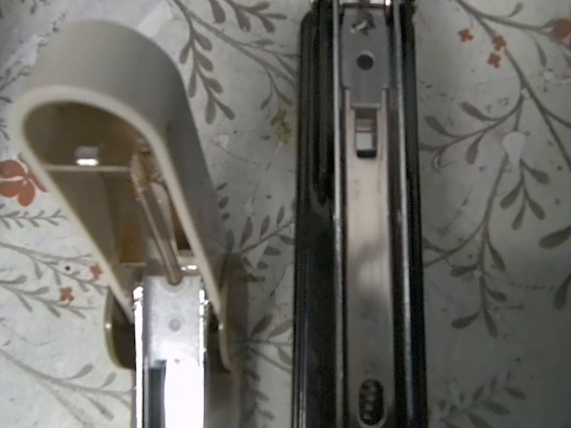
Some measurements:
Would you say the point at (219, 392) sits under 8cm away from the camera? nope
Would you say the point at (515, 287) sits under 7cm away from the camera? nope
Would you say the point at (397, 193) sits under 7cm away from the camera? nope
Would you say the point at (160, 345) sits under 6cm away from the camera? nope
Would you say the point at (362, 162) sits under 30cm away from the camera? yep
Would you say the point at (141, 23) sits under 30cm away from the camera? yep
